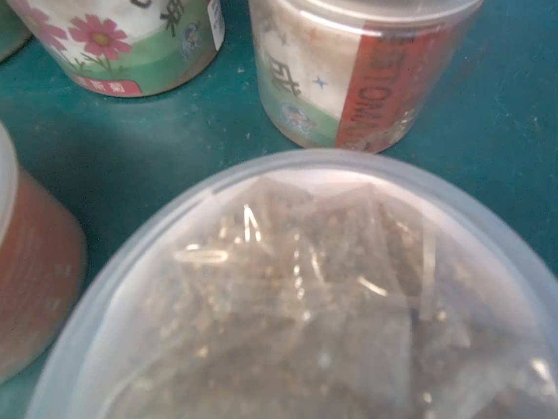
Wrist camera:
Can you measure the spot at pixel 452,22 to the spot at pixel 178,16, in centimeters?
around 10.9 centimeters

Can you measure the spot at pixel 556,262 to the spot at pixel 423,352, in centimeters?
around 11.8 centimeters

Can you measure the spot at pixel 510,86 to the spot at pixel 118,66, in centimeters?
around 20.4 centimeters

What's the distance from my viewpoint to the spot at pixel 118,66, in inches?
around 5.8 inches

